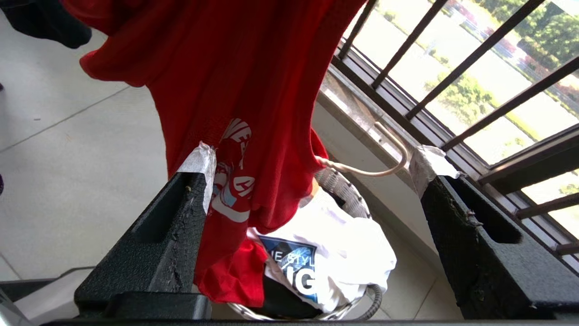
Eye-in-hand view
Which sits in front relative to the camera, the point at (370,200) or the point at (287,298)?
the point at (287,298)

Tell me the distance from the viewpoint to the point at (298,312). Give it in centimeters. Say it as you would aloud.
fifty centimetres

